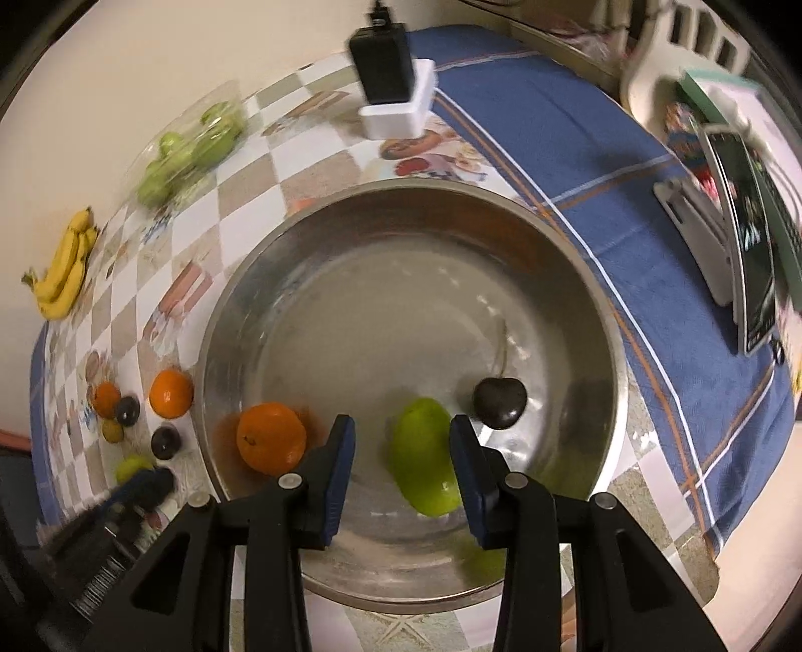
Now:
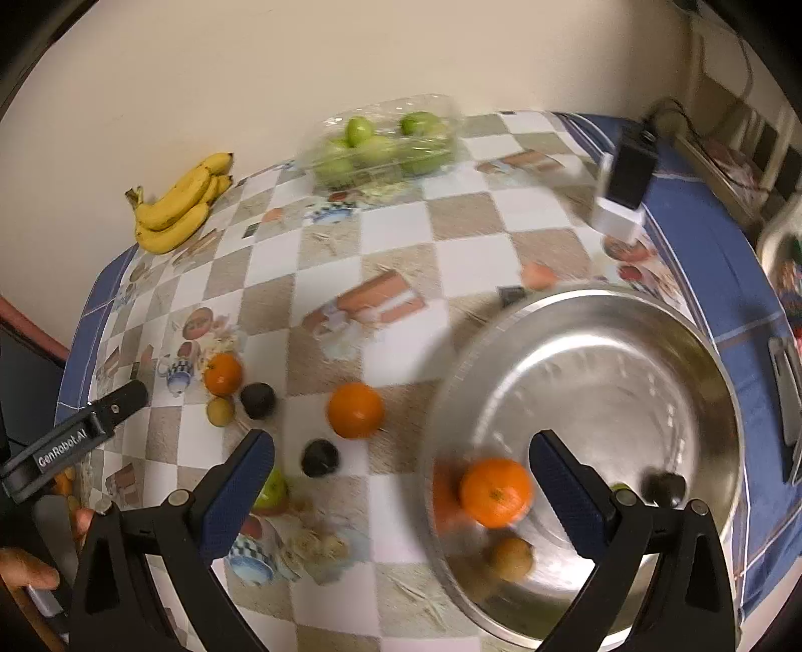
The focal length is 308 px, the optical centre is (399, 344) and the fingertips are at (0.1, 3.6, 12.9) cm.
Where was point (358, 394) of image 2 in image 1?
[164, 380]
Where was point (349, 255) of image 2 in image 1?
[165, 262]
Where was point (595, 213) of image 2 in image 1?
[367, 124]
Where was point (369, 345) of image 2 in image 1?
[180, 334]
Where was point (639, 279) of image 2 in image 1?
[425, 168]
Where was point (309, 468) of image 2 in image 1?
[157, 454]
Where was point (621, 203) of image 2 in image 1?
[390, 102]
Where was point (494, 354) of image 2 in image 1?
[242, 303]
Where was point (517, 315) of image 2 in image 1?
[250, 260]
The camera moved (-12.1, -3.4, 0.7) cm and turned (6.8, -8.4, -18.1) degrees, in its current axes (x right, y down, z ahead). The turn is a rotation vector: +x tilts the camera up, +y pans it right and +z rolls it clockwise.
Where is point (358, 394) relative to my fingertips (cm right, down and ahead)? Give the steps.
Same point in image 1: (164, 380)
Lens distortion: too large to triangulate
Depth ≈ 18.5 cm
Right of the camera = (x - centre x) × depth / focal length = (358 - 399) × 18.5 / 308 = -2.5 cm
Down from the camera = (y - centre y) × depth / focal length = (394 - 344) × 18.5 / 308 = 3.0 cm
From the fingertips = (right, down, depth) - fingertips = (-2.5, 3.0, 18.5) - (0.1, 3.6, 12.9) = (-2.6, -0.6, 5.6) cm
Would closing now pinch that exact spot? no
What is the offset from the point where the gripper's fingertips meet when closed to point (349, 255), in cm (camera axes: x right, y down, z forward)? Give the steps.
Same point in image 1: (165, 262)
Lens distortion: too large to triangulate
Depth ≈ 27.1 cm
Right of the camera ≈ -4.6 cm
Down from the camera ≈ -8.2 cm
From the fingertips = (right, down, depth) - fingertips = (-4.6, -8.2, 27.1) - (0.1, 3.6, 12.9) = (-4.7, -11.8, 14.2) cm
Would closing now pinch that exact spot? no
